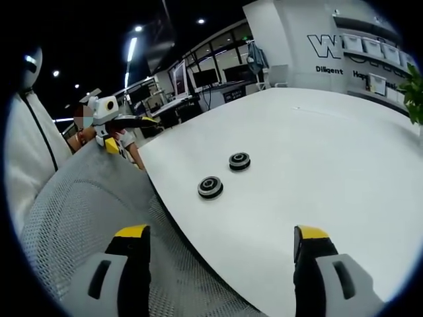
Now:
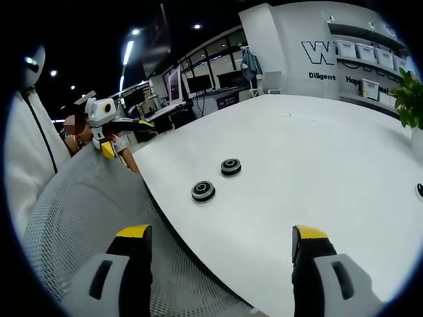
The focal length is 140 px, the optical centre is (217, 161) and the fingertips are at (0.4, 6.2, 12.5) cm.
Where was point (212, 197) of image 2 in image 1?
[220, 194]
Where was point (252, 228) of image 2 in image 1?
[261, 226]
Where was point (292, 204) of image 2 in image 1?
[301, 200]
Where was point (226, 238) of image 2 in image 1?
[233, 237]
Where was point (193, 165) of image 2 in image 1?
[200, 159]
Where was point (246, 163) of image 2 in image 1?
[255, 157]
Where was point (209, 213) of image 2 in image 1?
[216, 210]
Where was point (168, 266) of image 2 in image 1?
[172, 264]
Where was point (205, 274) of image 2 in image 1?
[208, 273]
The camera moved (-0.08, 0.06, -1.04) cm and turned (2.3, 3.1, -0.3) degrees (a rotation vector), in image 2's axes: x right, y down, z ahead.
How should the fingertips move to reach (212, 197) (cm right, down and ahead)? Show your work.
In image 1: (220, 194)
Lens distortion: small
Without the rotation = (220, 194) rotated by (-2.3, -3.1, 0.3) degrees = (212, 200)
Parallax in y = 200 - 197 = 3 px, too small to triangulate
Estimated depth ≈ 24.9 cm
Right of the camera = (x - centre x) · depth / focal length = (212 - 217) · 24.9 / 140 = -0.9 cm
Down from the camera = (y - centre y) · depth / focal length = (197 - 161) · 24.9 / 140 = 6.4 cm
Offset = (right, down, depth) - fingertips = (-0.9, 6.4, 24.9) - (0.4, 6.2, 12.5) = (-1.3, 0.2, 12.4) cm
Between the fingers? no
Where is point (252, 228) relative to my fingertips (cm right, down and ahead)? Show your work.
In image 1: (261, 226)
Lens distortion: too large to triangulate
Estimated depth ≈ 17.8 cm
Right of the camera ≈ 5.0 cm
Down from the camera ≈ 9.4 cm
Offset = (right, down, depth) - fingertips = (5.0, 9.4, 17.8) - (0.4, 6.2, 12.5) = (4.6, 3.2, 5.3) cm
Between the fingers? no
